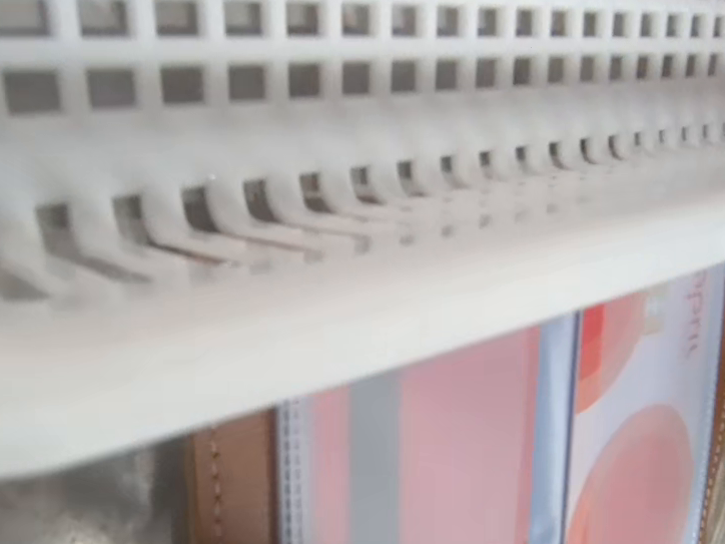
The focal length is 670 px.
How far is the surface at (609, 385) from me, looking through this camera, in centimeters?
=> 14.6
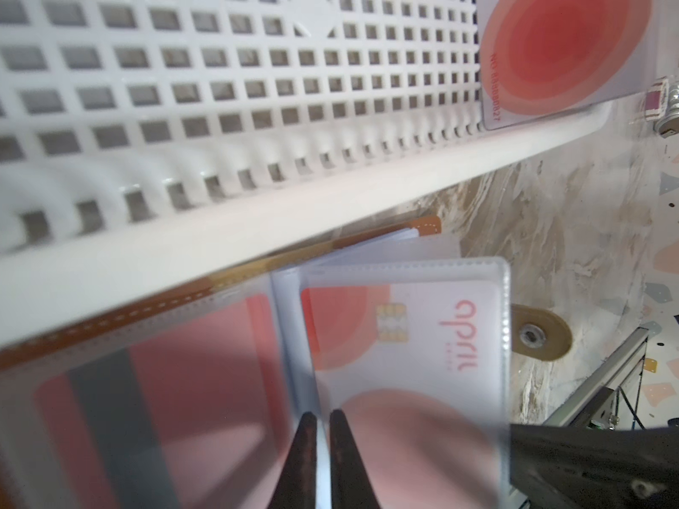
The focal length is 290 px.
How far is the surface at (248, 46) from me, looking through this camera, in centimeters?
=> 8.1
